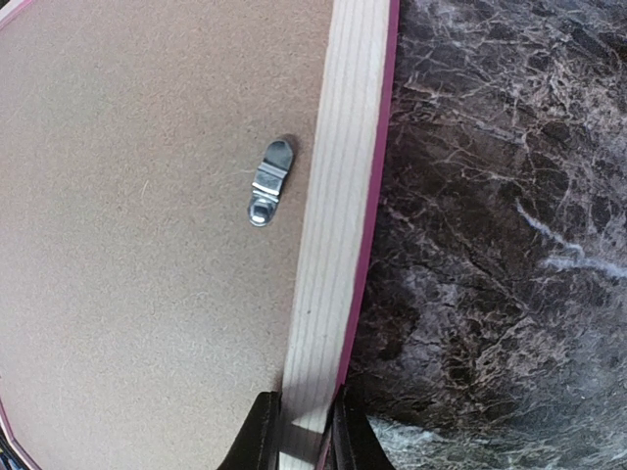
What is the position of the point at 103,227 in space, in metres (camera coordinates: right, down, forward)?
(-0.080, -0.003, 0.117)

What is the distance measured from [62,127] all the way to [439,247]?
164 mm

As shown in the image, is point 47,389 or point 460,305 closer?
point 460,305

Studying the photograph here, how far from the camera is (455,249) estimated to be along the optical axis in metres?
0.086

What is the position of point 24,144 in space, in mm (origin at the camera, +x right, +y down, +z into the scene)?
(-157, -51, 137)

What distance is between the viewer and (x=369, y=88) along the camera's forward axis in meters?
0.081

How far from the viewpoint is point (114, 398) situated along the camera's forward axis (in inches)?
5.03

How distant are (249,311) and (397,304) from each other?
4.4cm

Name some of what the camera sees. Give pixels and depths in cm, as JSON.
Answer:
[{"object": "metal turn clip", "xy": [269, 180], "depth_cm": 9.5}, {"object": "backing board", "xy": [148, 216], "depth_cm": 10.9}]

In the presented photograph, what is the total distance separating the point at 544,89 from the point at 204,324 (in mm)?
128

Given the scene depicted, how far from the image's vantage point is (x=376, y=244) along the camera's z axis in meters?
0.093

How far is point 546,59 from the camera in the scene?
70 millimetres

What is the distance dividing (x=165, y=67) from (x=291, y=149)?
60 mm

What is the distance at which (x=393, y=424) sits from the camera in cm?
9.6

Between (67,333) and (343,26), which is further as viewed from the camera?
(67,333)

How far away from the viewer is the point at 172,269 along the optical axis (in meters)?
0.108

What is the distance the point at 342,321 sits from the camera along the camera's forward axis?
0.276ft

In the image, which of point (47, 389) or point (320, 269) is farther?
point (47, 389)
